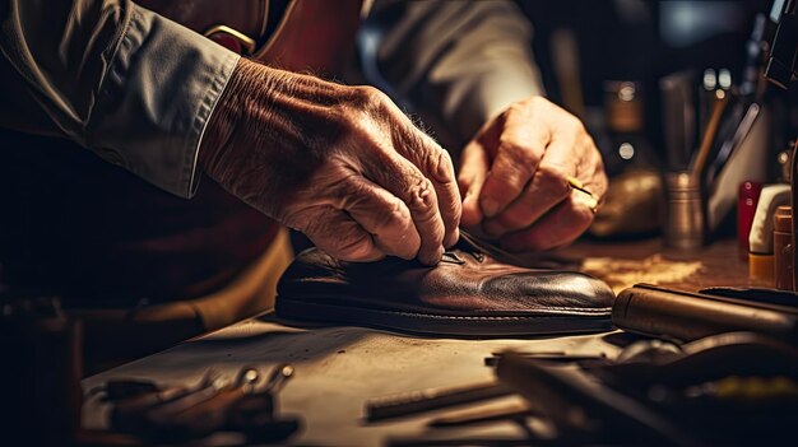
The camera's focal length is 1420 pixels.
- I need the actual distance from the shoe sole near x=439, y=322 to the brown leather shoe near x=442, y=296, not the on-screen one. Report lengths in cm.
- 2.1 centimeters
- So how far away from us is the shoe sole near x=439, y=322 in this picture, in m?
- 1.051 meters
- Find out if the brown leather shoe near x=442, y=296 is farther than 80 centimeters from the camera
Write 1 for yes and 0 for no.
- 1
